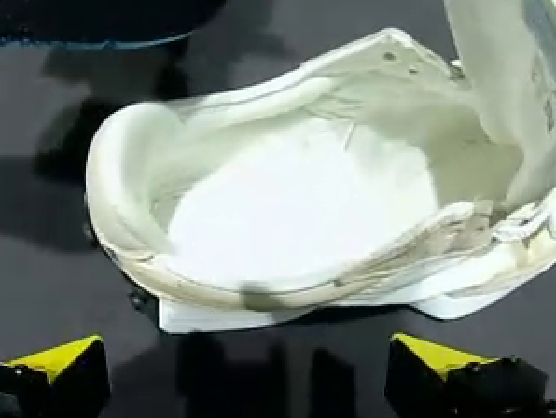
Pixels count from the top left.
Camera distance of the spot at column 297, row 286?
5.0in.

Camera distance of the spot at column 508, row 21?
3.9in.

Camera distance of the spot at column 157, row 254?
4.6in.

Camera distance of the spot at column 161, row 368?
7.7in.

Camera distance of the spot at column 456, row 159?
7.6in.

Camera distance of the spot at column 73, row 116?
9.7in.

